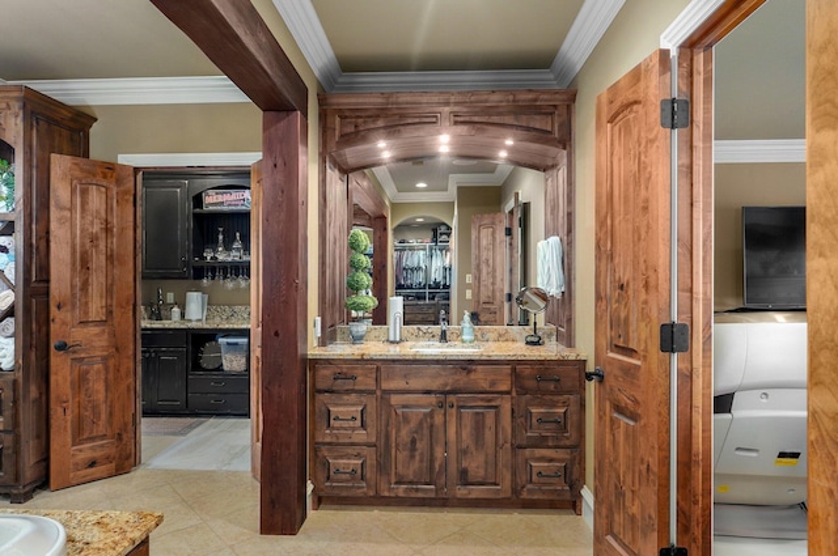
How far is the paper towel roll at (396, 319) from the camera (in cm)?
333.6
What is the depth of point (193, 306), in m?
4.715
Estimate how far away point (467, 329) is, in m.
3.307
